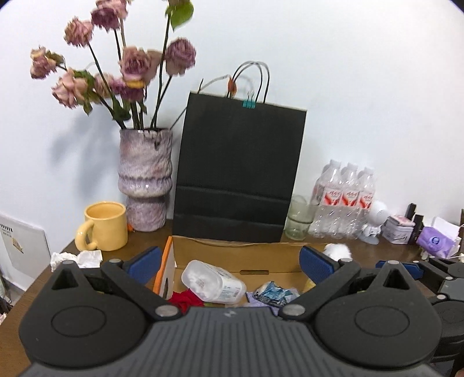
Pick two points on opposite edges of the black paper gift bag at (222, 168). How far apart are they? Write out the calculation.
Real size ≈ 25.3 cm
Opposite edges: (178, 162), (294, 180)
Apparent size = √((294 - 178)² + (180 - 162)²) = 117 px
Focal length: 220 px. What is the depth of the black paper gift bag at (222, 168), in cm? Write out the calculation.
Distance = focal length × real size / apparent size = 220 × 25.3 / 117 = 47.6 cm
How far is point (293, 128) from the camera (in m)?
0.43
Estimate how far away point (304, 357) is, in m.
0.04
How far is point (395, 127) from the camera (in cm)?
54.4
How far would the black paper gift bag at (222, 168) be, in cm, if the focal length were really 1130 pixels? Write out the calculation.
Distance = focal length × real size / apparent size = 1130 × 25.3 / 117 = 244.4 cm
